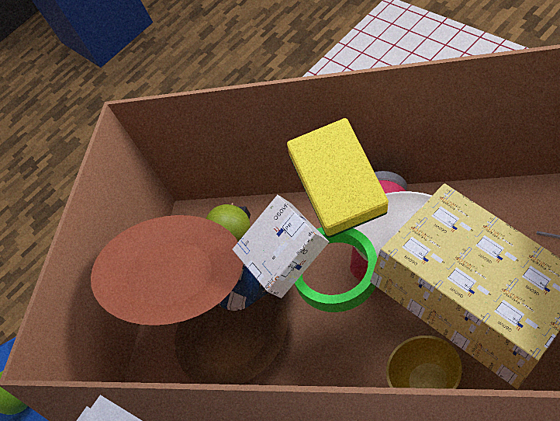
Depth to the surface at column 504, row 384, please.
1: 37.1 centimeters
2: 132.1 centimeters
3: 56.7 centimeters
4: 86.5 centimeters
4
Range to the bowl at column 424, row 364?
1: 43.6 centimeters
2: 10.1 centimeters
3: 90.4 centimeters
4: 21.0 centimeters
3
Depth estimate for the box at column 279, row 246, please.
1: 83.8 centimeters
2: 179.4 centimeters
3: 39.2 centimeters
1
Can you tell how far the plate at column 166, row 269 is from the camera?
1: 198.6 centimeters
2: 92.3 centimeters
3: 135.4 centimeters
2
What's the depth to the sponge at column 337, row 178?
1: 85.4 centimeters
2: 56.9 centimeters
1
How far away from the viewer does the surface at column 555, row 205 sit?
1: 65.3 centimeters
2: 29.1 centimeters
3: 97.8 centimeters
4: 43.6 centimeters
3
